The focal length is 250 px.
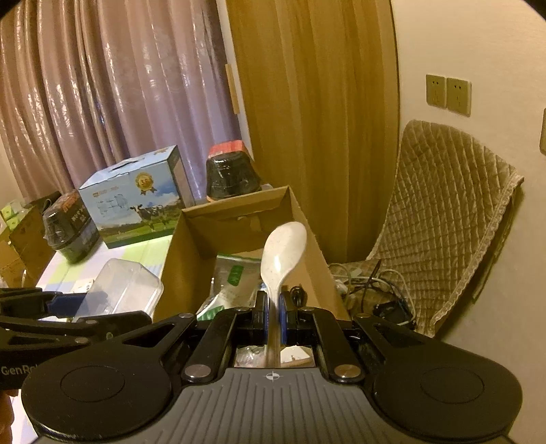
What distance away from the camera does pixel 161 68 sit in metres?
1.148

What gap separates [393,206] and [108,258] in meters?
0.895

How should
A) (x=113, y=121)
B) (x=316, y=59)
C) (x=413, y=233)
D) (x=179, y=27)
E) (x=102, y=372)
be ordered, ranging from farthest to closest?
(x=113, y=121), (x=179, y=27), (x=413, y=233), (x=316, y=59), (x=102, y=372)

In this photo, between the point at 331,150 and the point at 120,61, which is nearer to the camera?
the point at 331,150

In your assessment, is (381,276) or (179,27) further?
(179,27)

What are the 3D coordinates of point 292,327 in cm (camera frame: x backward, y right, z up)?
(-9.4, 0.8, -3.5)

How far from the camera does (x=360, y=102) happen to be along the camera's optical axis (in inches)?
27.04

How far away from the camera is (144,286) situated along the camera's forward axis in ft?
0.549

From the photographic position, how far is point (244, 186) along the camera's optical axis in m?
0.549

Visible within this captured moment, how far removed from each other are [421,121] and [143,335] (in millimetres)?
786

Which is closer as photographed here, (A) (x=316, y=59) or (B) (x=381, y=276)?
(A) (x=316, y=59)

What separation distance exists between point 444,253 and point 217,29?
4.947 ft

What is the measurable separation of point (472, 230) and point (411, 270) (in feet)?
0.969

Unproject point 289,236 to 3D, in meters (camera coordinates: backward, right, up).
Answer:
(-0.170, 0.012, 0.000)

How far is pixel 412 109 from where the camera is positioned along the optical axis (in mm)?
646

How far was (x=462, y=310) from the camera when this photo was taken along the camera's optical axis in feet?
1.974

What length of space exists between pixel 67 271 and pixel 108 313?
0.670 meters

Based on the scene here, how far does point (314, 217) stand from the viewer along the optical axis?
0.903 metres

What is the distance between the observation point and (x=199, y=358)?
0.202 ft

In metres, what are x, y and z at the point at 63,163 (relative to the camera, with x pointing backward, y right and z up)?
(-1.269, -1.434, 0.501)

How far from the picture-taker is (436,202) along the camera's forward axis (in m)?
0.578

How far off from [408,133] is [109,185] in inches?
32.58

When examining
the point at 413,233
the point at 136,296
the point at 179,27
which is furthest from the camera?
the point at 179,27
